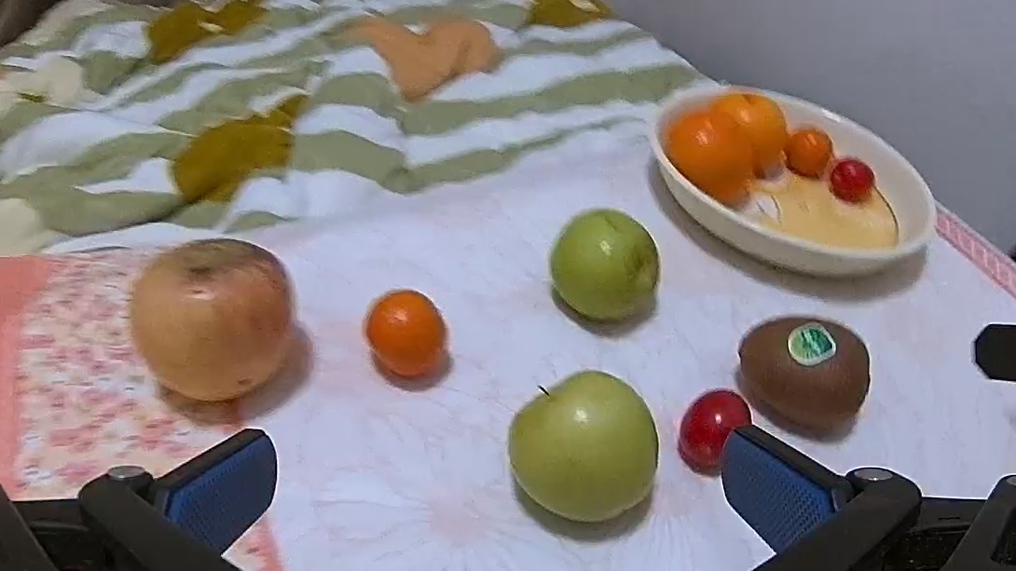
- If someone meant to list the green apple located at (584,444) and the kiwi from left to right but mistakenly went right to left, which would they name first, the green apple or the kiwi?
- The kiwi
- Sweeping sideways from the photo's centre, which direction gets you to the kiwi before you hit the edge, right or left?
- Right
